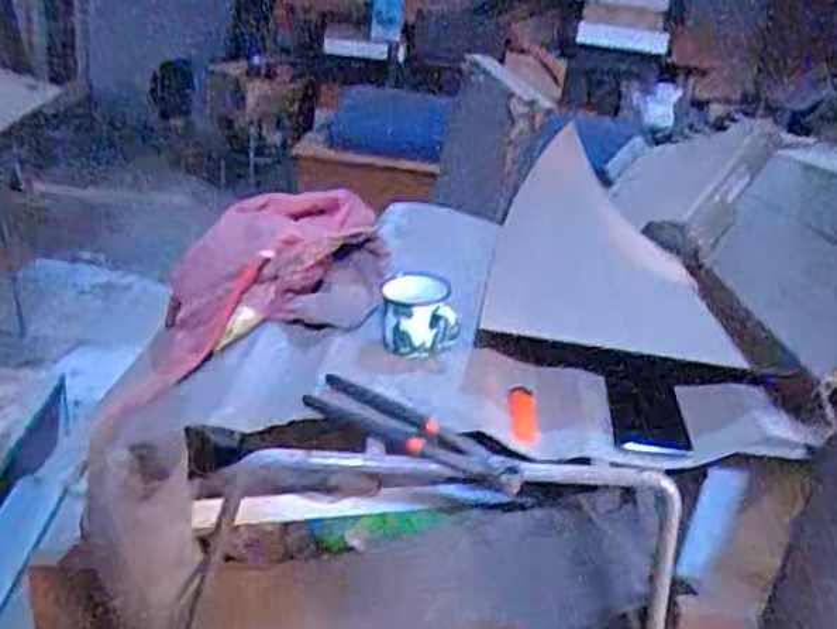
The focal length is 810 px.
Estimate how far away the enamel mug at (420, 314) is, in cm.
88.6
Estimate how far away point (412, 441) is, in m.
0.758
